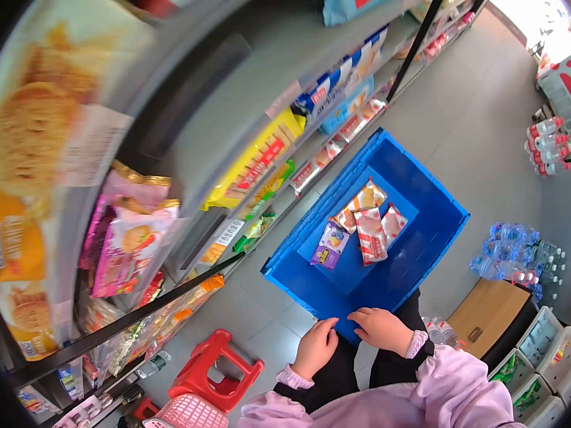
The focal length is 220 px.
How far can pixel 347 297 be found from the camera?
36.94 inches

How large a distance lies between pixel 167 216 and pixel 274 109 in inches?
7.28

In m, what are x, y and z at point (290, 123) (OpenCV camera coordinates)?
(0.008, -0.150, 0.344)

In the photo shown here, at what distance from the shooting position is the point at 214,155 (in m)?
0.24

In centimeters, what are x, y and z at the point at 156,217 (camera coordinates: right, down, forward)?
(-15.6, 0.5, 23.4)

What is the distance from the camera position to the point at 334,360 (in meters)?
0.54

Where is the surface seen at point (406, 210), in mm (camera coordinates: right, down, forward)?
(543, -12, 879)

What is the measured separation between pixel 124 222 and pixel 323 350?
1.226ft

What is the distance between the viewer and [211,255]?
62.5 cm

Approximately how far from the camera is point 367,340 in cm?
33.6

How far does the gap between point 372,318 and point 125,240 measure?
1.311 feet

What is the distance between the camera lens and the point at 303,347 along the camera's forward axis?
0.35 metres

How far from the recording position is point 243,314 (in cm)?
102.9

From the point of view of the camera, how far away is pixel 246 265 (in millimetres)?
1014

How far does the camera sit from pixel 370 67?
0.35 meters
